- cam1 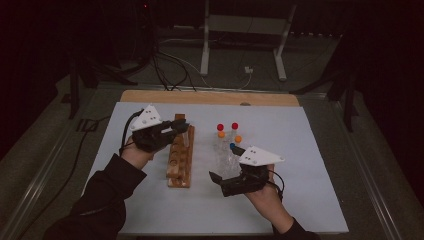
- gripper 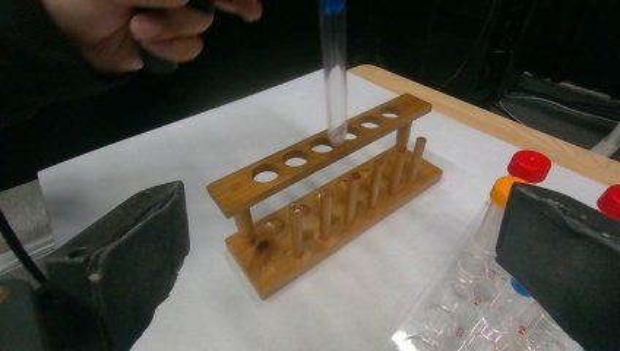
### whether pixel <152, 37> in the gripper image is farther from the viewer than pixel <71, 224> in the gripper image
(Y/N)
N

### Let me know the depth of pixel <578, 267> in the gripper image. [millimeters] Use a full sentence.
The distance between the camera and pixel <578, 267> in the gripper image comes out to 65 mm.

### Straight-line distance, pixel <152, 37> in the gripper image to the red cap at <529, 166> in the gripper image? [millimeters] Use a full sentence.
The real-world distance between pixel <152, 37> in the gripper image and the red cap at <529, 166> in the gripper image is approximately 241 mm.

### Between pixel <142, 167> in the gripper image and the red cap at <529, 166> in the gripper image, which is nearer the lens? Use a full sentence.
Weighing the red cap at <529, 166> in the gripper image against pixel <142, 167> in the gripper image for camera distance, the nearer is the red cap at <529, 166> in the gripper image.

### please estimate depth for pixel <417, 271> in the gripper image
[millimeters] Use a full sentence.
The range from the camera to pixel <417, 271> in the gripper image is 282 mm.

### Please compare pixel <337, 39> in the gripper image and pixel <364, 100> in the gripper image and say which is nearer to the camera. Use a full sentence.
Of pixel <337, 39> in the gripper image and pixel <364, 100> in the gripper image, nearest the camera position is pixel <337, 39> in the gripper image.

